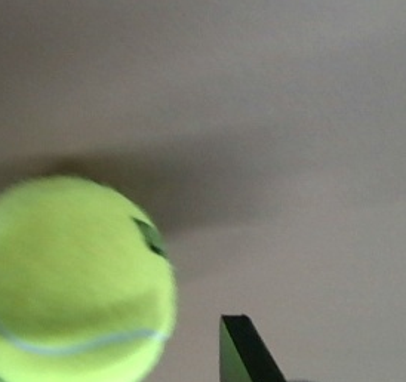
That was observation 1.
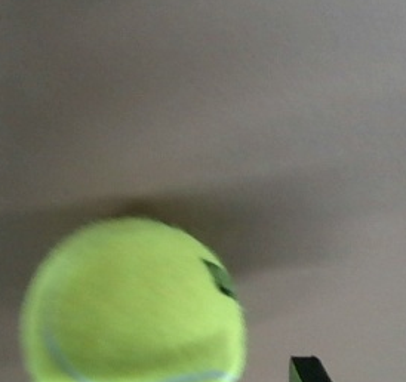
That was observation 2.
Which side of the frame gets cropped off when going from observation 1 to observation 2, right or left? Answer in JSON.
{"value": "right"}

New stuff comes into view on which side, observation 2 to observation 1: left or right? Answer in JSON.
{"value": "right"}

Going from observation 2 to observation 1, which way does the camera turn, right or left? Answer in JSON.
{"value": "right"}

